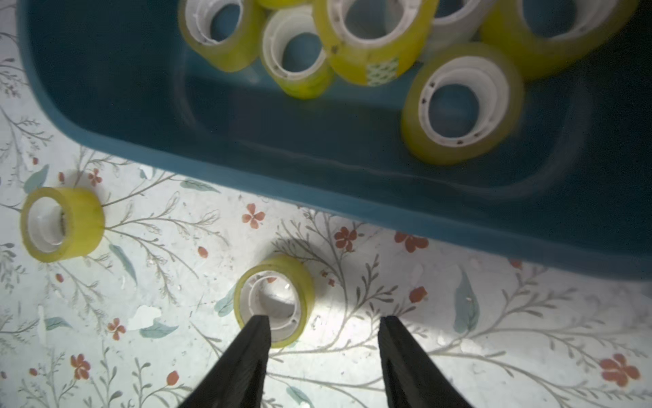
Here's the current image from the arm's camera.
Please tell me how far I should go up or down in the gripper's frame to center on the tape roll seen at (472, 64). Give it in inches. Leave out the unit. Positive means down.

-3.6

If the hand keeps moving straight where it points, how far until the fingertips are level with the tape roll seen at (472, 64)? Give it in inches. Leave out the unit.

2.0

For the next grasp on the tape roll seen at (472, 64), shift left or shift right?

right

